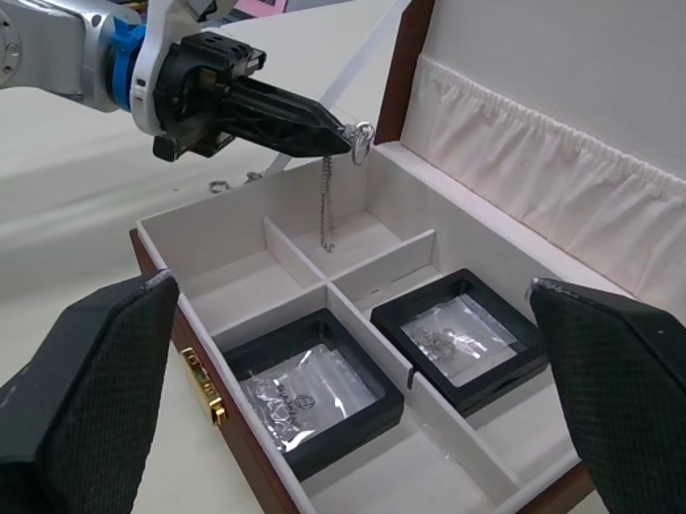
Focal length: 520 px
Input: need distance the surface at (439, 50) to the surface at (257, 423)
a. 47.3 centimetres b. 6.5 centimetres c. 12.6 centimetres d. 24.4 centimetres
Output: d. 24.4 centimetres
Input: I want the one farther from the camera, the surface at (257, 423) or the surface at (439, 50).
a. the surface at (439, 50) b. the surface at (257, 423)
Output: a. the surface at (439, 50)
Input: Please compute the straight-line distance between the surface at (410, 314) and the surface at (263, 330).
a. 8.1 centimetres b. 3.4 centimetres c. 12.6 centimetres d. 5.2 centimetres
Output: a. 8.1 centimetres
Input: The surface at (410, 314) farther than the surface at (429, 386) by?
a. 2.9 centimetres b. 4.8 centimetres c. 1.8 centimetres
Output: b. 4.8 centimetres
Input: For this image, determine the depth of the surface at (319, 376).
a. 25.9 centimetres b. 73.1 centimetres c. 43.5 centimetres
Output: a. 25.9 centimetres
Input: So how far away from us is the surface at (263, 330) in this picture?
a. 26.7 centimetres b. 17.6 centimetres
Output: a. 26.7 centimetres
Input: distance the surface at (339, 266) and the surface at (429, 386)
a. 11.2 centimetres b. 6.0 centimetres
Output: a. 11.2 centimetres
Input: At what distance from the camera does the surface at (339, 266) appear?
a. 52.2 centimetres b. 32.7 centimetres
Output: b. 32.7 centimetres
